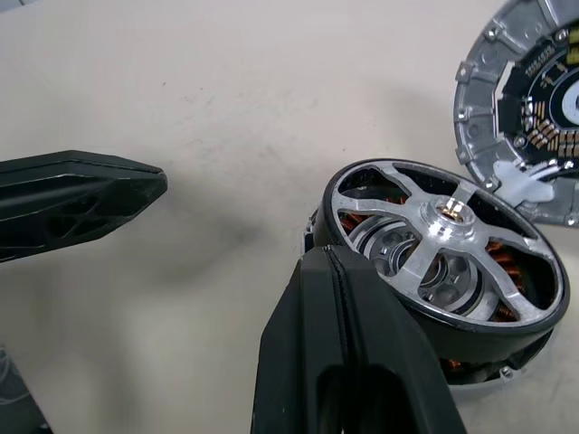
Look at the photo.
1. Give me the direct distance from the point at 265,198 to the spoked rotor at pixel 442,247. No need to be exact.
around 103 mm
2. Give me the direct distance from the point at 416,201 to the point at 104,234. No need to be exact.
around 116 mm
3. Give me the direct distance from the point at 464,336 to the point at 533,32. No need to be exact.
around 110 mm
4. Give me the direct distance from the point at 165,374 to the point at 355,351. No need to be exact.
around 110 mm
5. Is the point at 165,374 farther from the camera than the spoked rotor at pixel 442,247?
yes
6. How much farther into the scene does the point at 265,198 lie than the point at 355,351? No need to be exact.
around 138 mm
